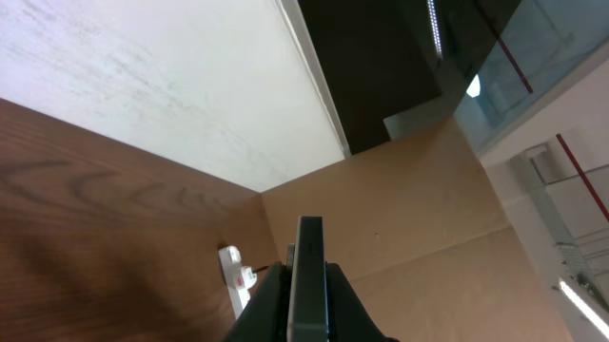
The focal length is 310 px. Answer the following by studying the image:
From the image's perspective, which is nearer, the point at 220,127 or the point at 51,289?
the point at 51,289

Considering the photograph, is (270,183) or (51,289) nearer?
(51,289)

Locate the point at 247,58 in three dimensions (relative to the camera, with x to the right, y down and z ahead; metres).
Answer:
(-0.089, -0.170, 0.465)

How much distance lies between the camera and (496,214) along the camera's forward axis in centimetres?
96.5

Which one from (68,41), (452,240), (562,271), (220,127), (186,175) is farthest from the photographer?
(562,271)

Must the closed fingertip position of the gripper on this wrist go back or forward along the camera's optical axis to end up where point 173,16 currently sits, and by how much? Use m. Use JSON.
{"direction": "forward", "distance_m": 0.261}

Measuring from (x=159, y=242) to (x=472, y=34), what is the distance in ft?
2.688

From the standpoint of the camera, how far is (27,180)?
1.217 ft

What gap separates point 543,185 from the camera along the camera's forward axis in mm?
2762

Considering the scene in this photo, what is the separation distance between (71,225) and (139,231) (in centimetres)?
12.2

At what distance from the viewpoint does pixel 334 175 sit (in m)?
1.143

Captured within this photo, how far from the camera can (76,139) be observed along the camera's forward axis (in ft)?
1.527

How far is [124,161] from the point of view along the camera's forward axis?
548 mm

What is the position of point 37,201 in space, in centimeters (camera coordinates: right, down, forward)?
(-32.9, 3.8, 37.4)

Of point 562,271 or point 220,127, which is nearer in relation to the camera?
point 220,127

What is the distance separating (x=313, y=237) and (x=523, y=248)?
1080 millimetres

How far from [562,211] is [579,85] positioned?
6.027 feet

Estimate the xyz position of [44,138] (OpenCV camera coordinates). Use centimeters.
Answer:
(-35.6, -4.5, 41.4)

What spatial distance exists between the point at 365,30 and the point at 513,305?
0.893m

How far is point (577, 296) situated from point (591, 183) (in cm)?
101.7

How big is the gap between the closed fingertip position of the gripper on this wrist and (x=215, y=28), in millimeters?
386

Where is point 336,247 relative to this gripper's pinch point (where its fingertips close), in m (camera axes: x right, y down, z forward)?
(0.105, 0.234, 0.990)

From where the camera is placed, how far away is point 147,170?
0.603m

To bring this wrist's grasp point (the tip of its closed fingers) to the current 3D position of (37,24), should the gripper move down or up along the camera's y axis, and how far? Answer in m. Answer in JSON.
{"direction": "up", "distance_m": 0.183}

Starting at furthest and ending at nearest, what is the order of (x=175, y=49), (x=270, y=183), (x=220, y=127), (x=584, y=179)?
(x=584, y=179), (x=270, y=183), (x=220, y=127), (x=175, y=49)

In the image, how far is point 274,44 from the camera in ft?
1.502

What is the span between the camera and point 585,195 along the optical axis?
2430 millimetres
